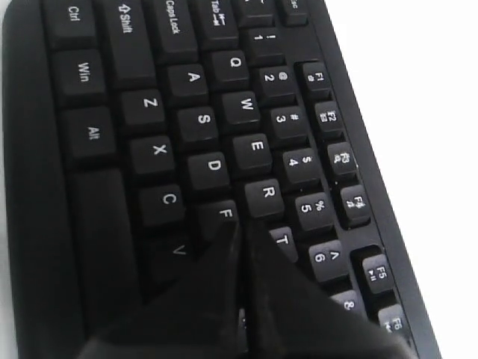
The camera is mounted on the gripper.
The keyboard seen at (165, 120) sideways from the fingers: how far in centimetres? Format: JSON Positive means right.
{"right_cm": -2.9}
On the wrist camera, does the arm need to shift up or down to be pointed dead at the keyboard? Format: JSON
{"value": "up"}
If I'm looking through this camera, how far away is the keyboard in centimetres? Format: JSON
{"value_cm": 14.1}
